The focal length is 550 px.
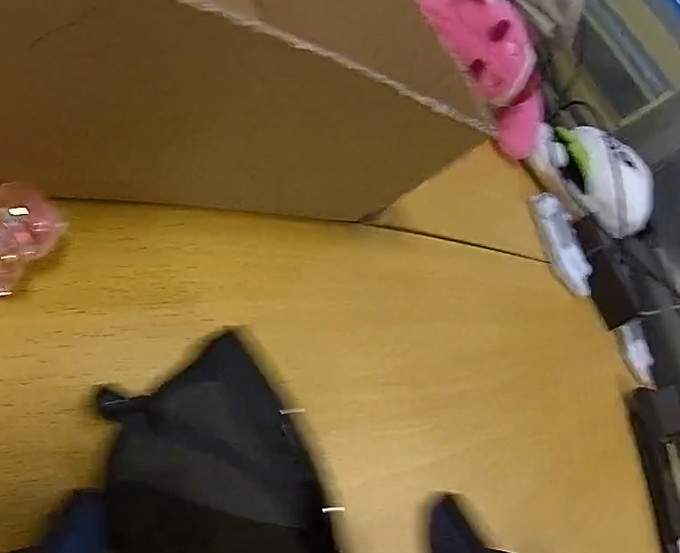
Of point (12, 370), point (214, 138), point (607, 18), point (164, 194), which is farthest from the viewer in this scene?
point (607, 18)

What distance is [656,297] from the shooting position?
700 millimetres

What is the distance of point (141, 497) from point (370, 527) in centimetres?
9.4

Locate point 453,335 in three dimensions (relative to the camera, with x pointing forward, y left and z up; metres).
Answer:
(0.279, -0.059, -0.030)

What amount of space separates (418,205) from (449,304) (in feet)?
0.220

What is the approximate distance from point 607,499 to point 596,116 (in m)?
0.625

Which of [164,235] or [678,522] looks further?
[678,522]

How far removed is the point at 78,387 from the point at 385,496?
0.116 meters

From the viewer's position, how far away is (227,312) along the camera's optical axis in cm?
17.5

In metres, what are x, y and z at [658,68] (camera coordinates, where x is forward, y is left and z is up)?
(0.699, -0.498, 0.333)

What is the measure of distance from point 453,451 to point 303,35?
0.227 metres

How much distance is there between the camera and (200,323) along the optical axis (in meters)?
0.164

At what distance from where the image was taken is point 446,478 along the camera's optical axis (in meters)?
0.217

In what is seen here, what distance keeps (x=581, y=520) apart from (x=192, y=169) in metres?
0.312

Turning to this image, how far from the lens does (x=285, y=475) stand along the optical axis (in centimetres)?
11.4

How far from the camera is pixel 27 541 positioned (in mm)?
96

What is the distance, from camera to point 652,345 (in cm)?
70.2

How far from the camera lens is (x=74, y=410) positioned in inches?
4.76

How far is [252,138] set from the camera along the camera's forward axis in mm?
149

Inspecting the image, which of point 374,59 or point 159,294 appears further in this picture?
point 374,59

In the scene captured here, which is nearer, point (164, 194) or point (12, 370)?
point (12, 370)

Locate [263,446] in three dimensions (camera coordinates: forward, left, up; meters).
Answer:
(0.116, 0.017, -0.038)

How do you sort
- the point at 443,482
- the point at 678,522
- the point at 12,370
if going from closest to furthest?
the point at 12,370, the point at 443,482, the point at 678,522
